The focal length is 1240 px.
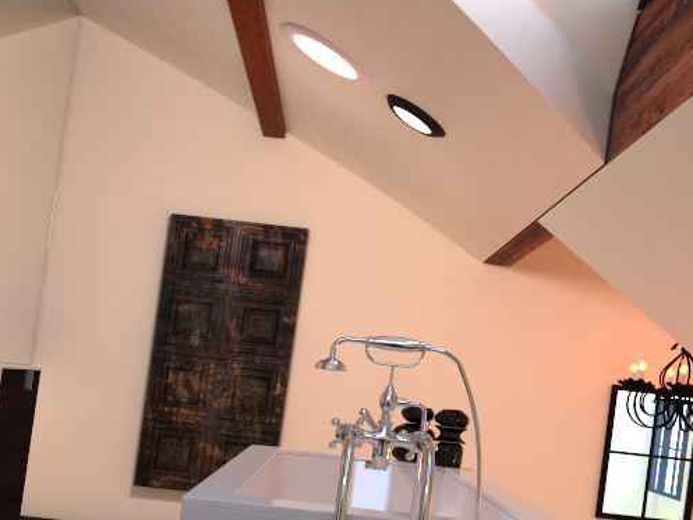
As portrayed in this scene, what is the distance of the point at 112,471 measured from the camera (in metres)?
5.74

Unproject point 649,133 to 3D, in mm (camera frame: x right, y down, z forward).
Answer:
(692, -288, 2858)

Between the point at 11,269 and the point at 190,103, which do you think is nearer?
the point at 11,269

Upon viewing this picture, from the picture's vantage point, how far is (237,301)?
5.77 metres

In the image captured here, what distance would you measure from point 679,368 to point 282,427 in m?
1.84

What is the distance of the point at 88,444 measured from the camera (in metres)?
5.75

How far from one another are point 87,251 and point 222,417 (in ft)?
3.32

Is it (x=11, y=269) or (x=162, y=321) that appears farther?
(x=162, y=321)

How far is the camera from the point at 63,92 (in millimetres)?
5813

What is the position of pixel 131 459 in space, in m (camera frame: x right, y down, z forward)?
(-1.01, 0.93, 5.74)

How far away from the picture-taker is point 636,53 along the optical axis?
10.3 ft

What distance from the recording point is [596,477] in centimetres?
577

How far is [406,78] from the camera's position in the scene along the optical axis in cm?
383

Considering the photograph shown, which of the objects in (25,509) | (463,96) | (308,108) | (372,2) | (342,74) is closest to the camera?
(372,2)

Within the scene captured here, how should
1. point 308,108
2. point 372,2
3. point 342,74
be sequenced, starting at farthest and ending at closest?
point 308,108 > point 342,74 > point 372,2

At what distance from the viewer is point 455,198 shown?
4967 millimetres

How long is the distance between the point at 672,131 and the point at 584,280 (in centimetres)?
320

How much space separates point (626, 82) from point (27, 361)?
343 centimetres

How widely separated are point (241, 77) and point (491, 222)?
4.12ft

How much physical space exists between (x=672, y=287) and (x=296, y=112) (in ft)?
7.94

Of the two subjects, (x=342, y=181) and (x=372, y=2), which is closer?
(x=372, y=2)

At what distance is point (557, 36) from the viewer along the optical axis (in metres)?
3.19

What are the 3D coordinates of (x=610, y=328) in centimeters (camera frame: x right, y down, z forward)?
(125, 32, 584)
